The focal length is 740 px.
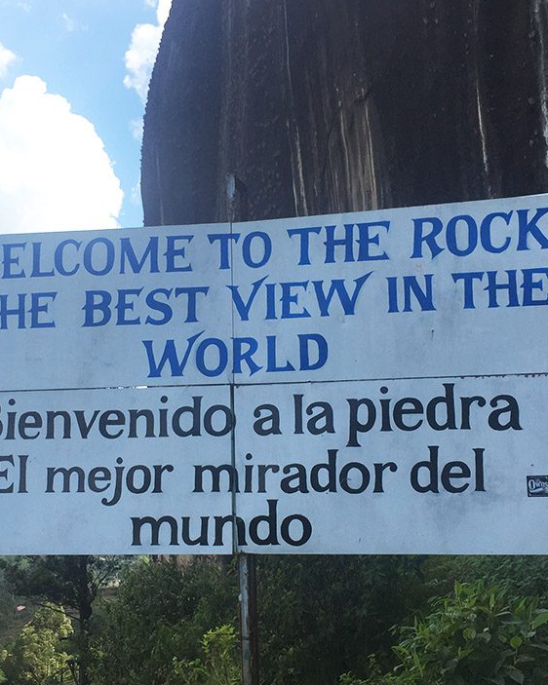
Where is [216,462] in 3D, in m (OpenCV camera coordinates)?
(-0.26, 0.55, 3.39)

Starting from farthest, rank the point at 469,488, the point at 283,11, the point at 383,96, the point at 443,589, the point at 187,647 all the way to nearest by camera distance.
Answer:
the point at 283,11, the point at 383,96, the point at 443,589, the point at 187,647, the point at 469,488

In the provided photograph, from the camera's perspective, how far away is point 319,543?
10.8 feet

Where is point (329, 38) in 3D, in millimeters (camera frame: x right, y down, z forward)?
(704, -3900, 9566)

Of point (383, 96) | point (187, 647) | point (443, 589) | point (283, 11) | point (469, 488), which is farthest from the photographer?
point (283, 11)

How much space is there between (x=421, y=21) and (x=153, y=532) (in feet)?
22.4

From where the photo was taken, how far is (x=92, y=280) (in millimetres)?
3651

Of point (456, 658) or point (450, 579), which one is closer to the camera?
point (456, 658)

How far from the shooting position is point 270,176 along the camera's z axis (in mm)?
10562

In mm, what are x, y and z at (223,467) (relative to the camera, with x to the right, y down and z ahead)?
(-230, 570, 3381)

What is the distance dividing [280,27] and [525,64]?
14.9ft

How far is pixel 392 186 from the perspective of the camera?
8.39 metres

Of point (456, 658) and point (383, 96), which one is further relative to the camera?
point (383, 96)

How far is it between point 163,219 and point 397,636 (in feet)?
34.5

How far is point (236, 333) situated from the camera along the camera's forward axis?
137 inches

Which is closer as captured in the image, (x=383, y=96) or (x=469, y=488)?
(x=469, y=488)

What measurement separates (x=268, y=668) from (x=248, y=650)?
6.88ft

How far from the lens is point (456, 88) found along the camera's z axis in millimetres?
7731

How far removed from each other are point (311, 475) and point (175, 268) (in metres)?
1.19

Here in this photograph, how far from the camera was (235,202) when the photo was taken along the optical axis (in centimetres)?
369

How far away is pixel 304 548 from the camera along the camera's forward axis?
329 cm

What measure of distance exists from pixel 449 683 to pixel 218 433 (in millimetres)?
1680

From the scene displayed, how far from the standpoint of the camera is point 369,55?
29.0 feet
